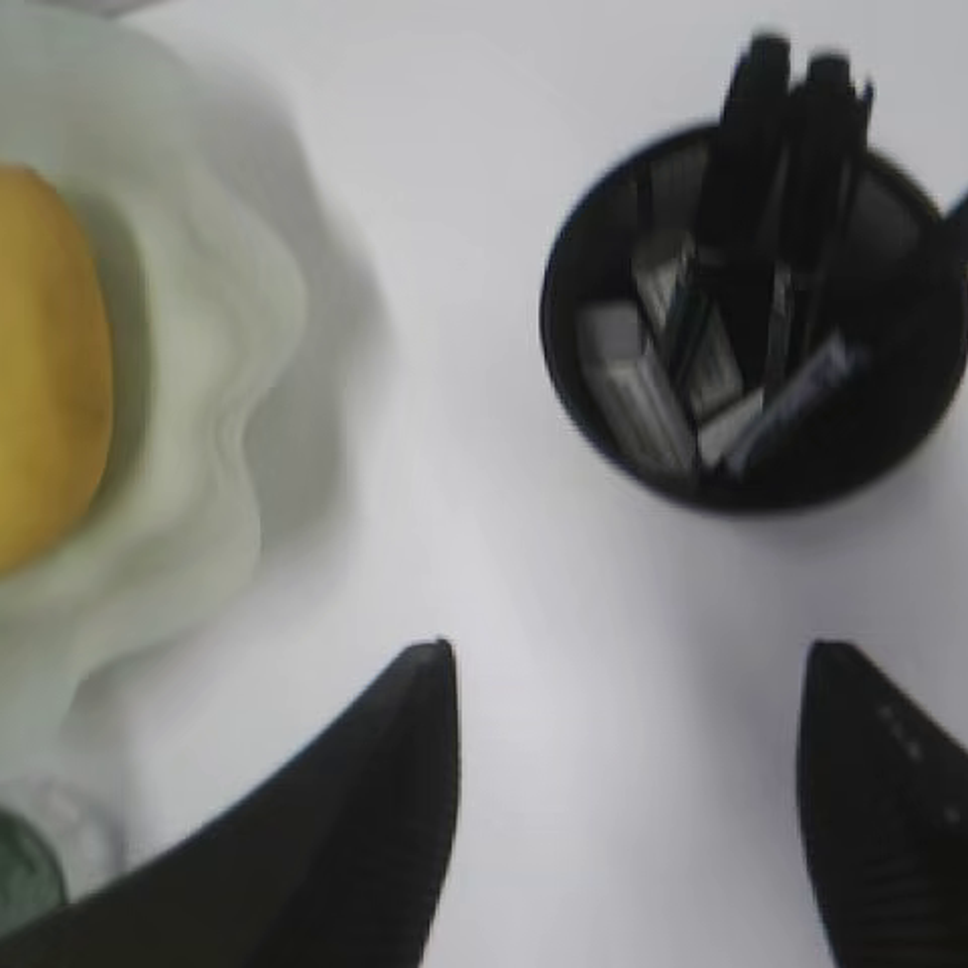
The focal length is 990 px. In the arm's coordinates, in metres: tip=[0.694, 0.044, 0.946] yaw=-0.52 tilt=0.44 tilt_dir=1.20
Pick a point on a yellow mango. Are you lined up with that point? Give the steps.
Yellow mango: pixel (33, 321)
Going straight down, the gripper lands at: (654, 598)
Gap right in the picture ≈ -0.159 m
Gap up in the picture ≈ 0.073 m
Picture right, in the arm's axes = (cos(yaw), sin(yaw)) = (cos(-0.52), sin(-0.52)) = (0.868, -0.497)
Picture up, in the arm's axes = (-sin(yaw), cos(yaw)) = (0.497, 0.868)
Move = gap right × picture right + gap up × picture up = -0.159 × (0.868, -0.497) + 0.073 × (0.497, 0.868) = (-0.102, 0.142) m
Goal = tip + move = (0.694, 0.044) + (-0.102, 0.142) = (0.592, 0.186) m
Distance to move = √((-0.102)² + 0.142²) = 0.175 m
Lined up (within 0.02 m)? 0.175 ≥ 0.02, so no
